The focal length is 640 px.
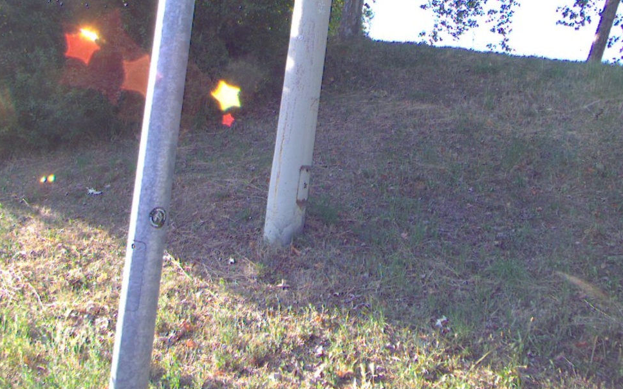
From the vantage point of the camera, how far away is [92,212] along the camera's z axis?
674 centimetres

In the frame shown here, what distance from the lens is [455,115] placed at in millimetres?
9363

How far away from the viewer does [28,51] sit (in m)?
9.25

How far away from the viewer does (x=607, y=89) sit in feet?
33.1

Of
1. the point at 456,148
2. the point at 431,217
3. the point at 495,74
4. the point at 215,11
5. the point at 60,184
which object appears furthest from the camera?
the point at 495,74

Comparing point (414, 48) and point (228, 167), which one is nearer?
point (228, 167)

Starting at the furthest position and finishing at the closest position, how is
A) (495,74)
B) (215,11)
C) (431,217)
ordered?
(495,74)
(215,11)
(431,217)

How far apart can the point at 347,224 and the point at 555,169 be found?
2853 millimetres

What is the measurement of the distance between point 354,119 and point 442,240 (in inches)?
162

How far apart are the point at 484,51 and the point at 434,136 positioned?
5.59 m

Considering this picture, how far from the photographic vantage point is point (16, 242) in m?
6.23

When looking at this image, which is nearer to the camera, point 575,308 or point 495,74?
point 575,308

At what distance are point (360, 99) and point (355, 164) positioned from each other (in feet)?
9.64

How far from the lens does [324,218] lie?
607cm

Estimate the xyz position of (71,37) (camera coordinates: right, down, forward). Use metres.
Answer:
(-3.54, -2.24, 9.36)

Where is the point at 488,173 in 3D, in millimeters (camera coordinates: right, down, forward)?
(2065, -237, 7359)

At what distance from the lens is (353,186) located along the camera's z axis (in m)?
7.02

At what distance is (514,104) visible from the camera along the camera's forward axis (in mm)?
9898

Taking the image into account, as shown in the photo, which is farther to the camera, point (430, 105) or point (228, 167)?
point (430, 105)

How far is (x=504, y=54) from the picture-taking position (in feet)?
43.4

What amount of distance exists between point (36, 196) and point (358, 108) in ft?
16.2

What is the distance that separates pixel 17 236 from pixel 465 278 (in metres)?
4.37

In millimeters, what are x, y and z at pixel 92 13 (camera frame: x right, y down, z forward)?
(-3255, -2595, 9418)
